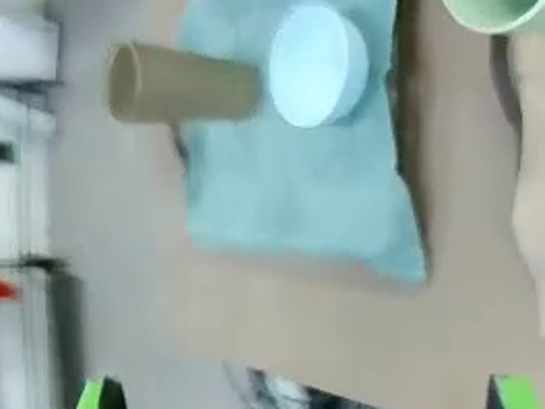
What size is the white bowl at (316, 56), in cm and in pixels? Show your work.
Actual size ≈ 11.1 cm
Opposite edges: (299, 124), (337, 10)
Size in pixels = sqrt((337 - 299)^2 + (124 - 10)^2) = 120 px
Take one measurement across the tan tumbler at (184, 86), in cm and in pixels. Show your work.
Actual size ≈ 7.3 cm
Opposite edges: (184, 52), (184, 118)
Size in pixels = 118 - 52 = 66 px
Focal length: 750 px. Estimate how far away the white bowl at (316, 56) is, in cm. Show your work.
Depth = focal length * actual size / size in pixels = 750 * 11.1 / 120 = 69.4 cm
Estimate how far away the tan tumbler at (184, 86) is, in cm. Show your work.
Depth = focal length * actual size / size in pixels = 750 * 7.3 / 66 = 83.0 cm
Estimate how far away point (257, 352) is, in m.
0.876
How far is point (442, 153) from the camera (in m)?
0.625
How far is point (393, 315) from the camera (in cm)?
68.4
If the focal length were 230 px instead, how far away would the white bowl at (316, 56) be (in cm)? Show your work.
Depth = focal length * actual size / size in pixels = 230 * 11.1 / 120 = 21.3 cm
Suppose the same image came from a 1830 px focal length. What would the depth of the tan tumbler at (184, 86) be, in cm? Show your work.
Depth = focal length * actual size / size in pixels = 1830 * 7.3 / 66 = 202.4 cm
